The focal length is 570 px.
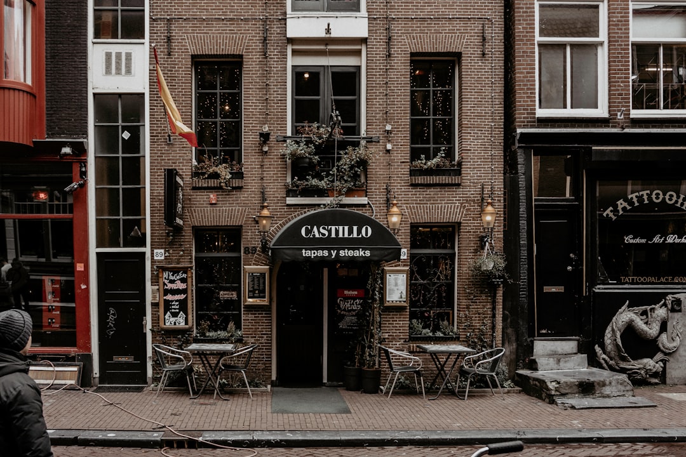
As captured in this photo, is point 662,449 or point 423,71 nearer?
point 662,449

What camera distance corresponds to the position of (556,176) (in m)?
12.1

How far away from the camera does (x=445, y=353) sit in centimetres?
1129

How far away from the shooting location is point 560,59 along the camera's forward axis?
12.3 m

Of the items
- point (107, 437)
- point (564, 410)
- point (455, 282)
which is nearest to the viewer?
point (107, 437)

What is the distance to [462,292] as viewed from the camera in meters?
11.9

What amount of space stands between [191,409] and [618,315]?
8703 mm

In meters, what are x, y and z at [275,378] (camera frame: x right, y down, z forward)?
(-1.40, 3.10, 11.87)

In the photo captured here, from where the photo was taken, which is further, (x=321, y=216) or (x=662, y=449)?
(x=321, y=216)

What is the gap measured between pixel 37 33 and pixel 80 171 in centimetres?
279

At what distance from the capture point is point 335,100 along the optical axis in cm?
1209

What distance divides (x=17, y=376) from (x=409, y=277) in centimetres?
878

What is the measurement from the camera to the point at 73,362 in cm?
1142

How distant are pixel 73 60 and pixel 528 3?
9379 mm

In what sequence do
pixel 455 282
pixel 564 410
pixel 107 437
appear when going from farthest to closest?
1. pixel 455 282
2. pixel 564 410
3. pixel 107 437

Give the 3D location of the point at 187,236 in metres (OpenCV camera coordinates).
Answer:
(-3.14, 0.16, 11.59)

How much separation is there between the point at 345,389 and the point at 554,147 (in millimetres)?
6583

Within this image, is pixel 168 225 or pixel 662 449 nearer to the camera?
pixel 662 449

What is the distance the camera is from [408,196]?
11.8 m

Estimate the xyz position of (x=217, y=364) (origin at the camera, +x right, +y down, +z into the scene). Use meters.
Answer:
(-2.31, 2.50, 10.58)

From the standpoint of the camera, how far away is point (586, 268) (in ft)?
39.4

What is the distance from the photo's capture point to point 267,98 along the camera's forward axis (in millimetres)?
11688

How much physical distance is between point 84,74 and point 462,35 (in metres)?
7.73
